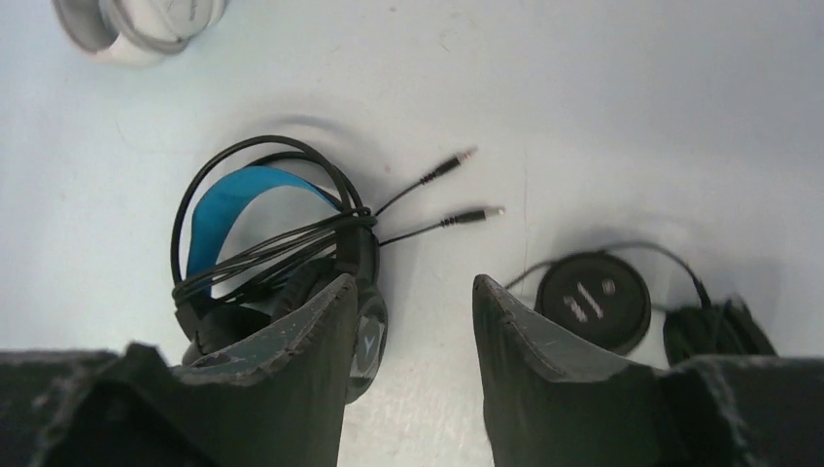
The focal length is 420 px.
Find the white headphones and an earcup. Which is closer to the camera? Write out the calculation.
White headphones: at (127, 31), depth ≈ 35.2 cm
Earcup: at (316, 272), depth ≈ 28.2 cm
Compare the depths: 28.2 < 35.2
Closer to the camera: earcup
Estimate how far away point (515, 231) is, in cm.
31.3
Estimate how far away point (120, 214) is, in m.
0.431
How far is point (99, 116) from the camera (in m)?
0.446
